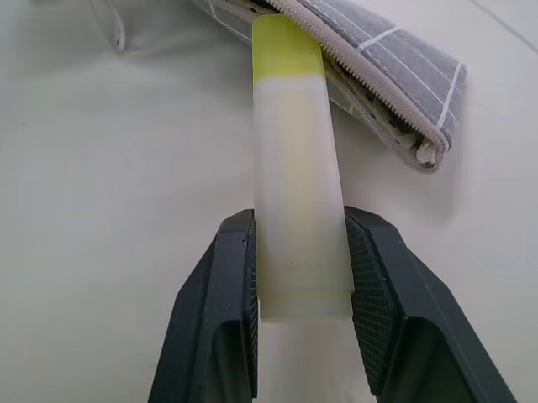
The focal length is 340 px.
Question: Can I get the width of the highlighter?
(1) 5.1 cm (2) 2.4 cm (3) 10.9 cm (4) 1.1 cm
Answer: (2) 2.4 cm

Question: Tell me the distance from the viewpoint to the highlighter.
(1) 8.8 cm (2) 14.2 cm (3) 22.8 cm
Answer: (1) 8.8 cm

